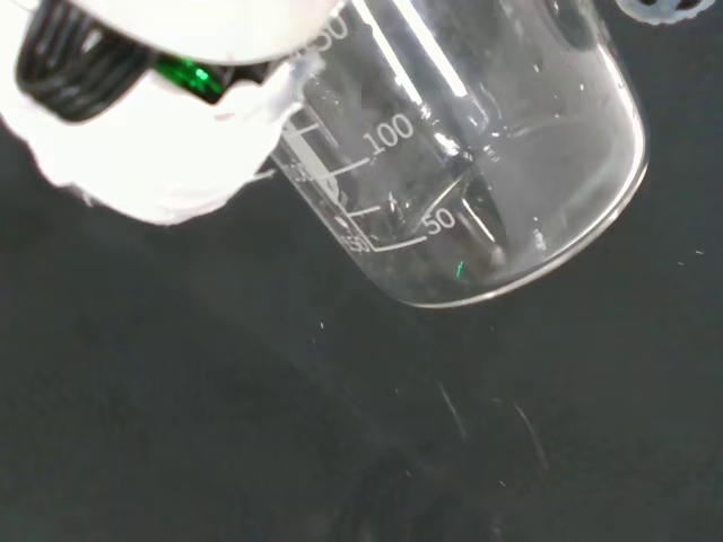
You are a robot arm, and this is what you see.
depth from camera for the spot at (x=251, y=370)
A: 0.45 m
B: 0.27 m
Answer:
B
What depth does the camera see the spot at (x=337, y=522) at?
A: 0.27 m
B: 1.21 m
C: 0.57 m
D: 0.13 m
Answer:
A
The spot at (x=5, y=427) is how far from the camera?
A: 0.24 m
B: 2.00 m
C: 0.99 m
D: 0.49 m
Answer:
A
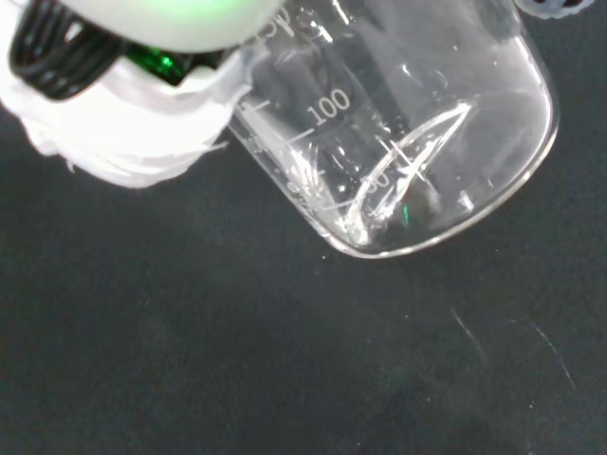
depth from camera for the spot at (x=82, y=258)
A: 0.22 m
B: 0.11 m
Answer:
A
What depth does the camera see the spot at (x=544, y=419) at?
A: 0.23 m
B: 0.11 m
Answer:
A
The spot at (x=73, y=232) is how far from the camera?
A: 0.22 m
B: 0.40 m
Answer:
A
